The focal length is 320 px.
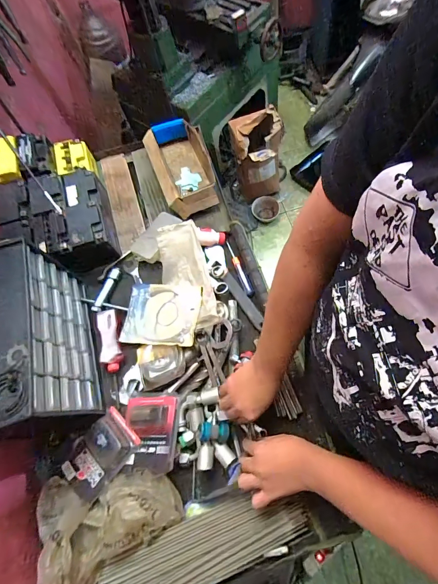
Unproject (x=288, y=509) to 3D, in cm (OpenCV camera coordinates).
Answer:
(12.5, 36.0, 55.8)

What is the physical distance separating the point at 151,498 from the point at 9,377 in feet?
0.99

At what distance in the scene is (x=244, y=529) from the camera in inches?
22.15

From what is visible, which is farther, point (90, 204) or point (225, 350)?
point (90, 204)

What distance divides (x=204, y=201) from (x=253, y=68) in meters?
0.94

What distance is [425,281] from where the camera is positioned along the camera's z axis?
8.46 inches

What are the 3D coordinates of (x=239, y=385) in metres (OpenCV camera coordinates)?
(0.043, 0.153, 0.564)

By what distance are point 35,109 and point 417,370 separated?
1.26 metres

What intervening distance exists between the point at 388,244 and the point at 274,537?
0.53 metres

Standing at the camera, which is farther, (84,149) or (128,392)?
(84,149)

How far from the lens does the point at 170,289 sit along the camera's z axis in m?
0.71

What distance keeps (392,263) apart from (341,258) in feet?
0.34

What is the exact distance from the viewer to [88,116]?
1.53 meters

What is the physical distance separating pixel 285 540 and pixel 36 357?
0.49m

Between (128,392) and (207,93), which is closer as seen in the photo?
(128,392)

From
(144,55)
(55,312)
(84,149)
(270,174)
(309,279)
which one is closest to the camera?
(309,279)

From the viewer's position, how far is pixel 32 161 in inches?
30.74

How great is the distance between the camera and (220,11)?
112.9 centimetres

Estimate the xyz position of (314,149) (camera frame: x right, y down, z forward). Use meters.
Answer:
(0.541, -0.808, 1.660)

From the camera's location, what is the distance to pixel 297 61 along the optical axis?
174.7 cm

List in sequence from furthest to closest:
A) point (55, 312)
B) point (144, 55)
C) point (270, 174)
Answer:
point (270, 174)
point (144, 55)
point (55, 312)

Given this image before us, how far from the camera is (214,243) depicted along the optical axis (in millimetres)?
764

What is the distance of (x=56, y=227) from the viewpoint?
2.416 ft
